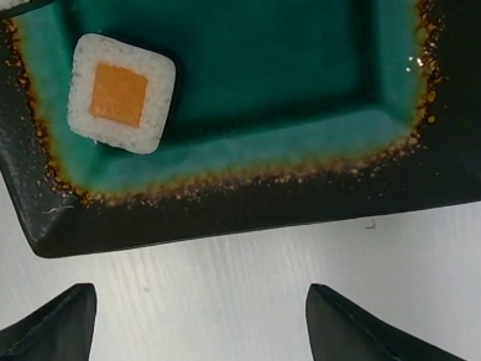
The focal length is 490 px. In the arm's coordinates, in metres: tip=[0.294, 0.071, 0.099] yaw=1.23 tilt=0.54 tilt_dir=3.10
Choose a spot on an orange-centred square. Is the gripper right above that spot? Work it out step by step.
Orange-centred square: at (119, 87)
Going straight down, the gripper lands at: (227, 224)
Offset right in the image ≈ -0.040 m
Offset up in the image ≈ 0.057 m
Image right, in the arm's axes = (cos(yaw), sin(yaw)) = (cos(1.23), sin(1.23)) = (0.334, 0.942)
Image up, in the arm's axes = (-sin(yaw), cos(yaw)) = (-0.942, 0.334)
Move = offset right × image right + offset up × image up = -0.040 × (0.334, 0.942) + 0.057 × (-0.942, 0.334) = (-0.067, -0.019) m
New position = tip + move = (0.294, 0.071) + (-0.067, -0.019) = (0.227, 0.052) m
Length of the move = √((-0.067)² + (-0.019)²) = 0.070 m
Lined up (within 0.02 m)? 0.070 ≥ 0.02, so no
